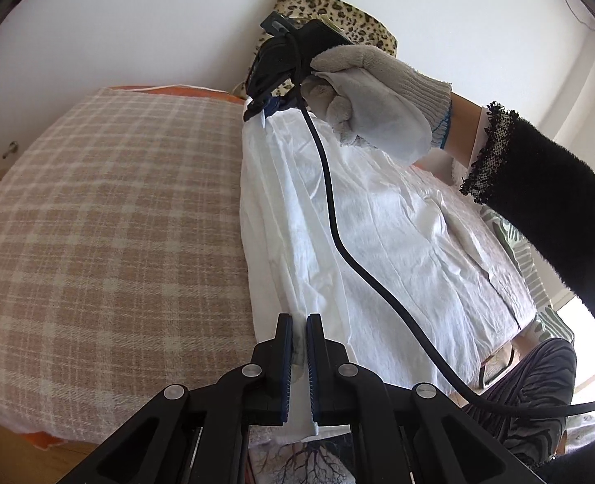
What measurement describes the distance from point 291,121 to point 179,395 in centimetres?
47.9

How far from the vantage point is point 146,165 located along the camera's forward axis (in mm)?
227

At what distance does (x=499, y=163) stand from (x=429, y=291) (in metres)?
0.175

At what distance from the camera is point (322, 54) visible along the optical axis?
16.8cm

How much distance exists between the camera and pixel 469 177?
157 millimetres

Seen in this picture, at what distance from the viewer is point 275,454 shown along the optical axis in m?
0.315

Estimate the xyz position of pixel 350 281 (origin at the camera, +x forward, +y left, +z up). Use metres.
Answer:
(0.219, -0.048, -0.035)

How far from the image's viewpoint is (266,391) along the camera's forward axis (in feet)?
0.225

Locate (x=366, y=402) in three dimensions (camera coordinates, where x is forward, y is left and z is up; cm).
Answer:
(5.8, -1.9, -4.5)

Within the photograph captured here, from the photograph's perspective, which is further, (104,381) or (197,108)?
(197,108)

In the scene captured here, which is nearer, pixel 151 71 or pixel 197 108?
pixel 197 108

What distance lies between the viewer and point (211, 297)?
16.4 centimetres

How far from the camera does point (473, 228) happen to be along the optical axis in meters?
0.570

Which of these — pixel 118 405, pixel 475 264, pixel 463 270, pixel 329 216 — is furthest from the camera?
pixel 475 264

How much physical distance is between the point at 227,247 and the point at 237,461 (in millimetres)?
171

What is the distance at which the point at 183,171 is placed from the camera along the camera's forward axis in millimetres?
241

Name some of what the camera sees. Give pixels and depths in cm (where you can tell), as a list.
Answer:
- black cable (333,213)
- white garment (386,237): 29.8 cm
- beige checked blanket (108,237): 15.7 cm

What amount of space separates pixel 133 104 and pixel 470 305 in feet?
2.020
